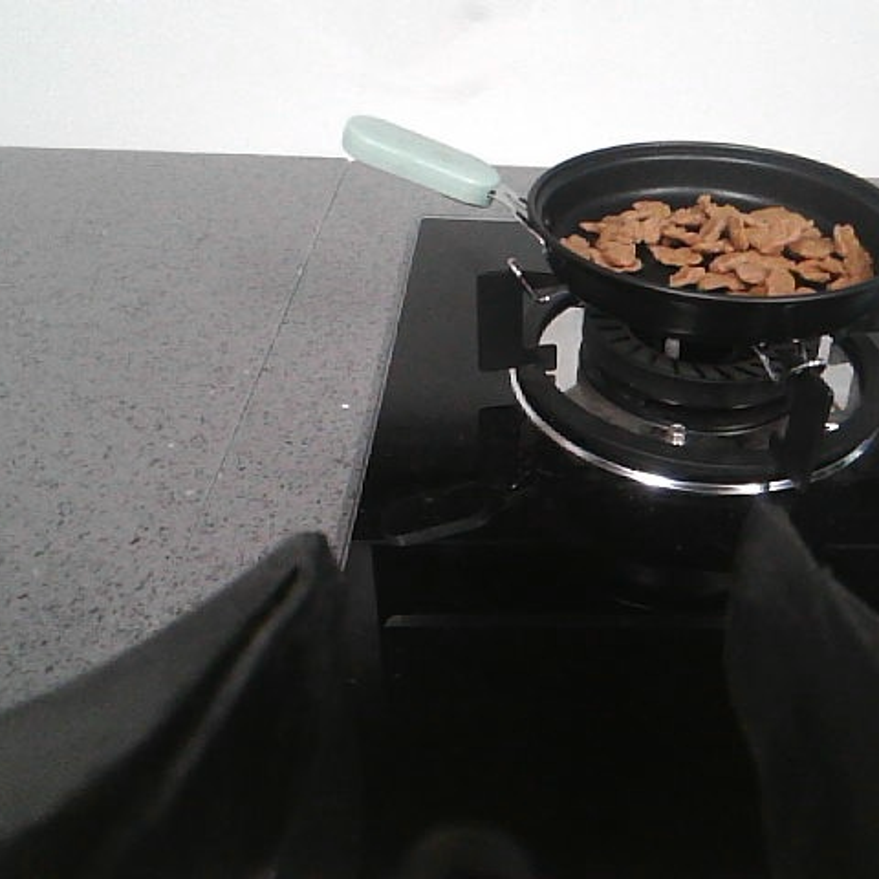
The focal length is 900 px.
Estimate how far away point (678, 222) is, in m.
0.414
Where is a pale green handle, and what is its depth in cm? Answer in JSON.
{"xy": [420, 160], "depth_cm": 36.1}
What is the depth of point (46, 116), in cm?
62.5
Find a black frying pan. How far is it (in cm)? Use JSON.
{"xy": [596, 184], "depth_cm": 44.3}
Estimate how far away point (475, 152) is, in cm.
65.2
